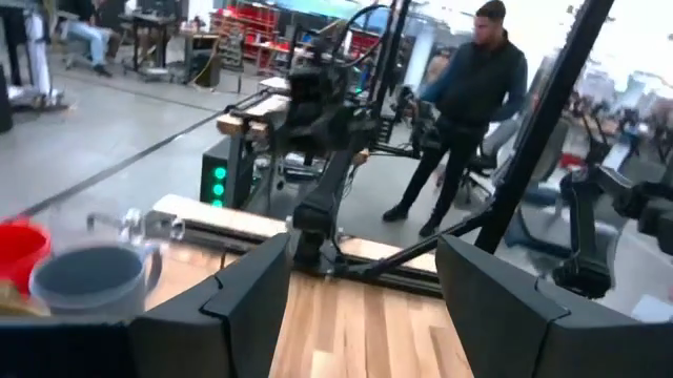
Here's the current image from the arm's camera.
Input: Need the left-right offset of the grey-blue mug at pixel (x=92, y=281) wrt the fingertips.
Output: Left 258 mm.
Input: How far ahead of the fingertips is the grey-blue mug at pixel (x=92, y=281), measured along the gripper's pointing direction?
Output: About 189 mm.
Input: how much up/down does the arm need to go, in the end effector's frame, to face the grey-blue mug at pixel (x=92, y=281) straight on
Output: Down 145 mm.
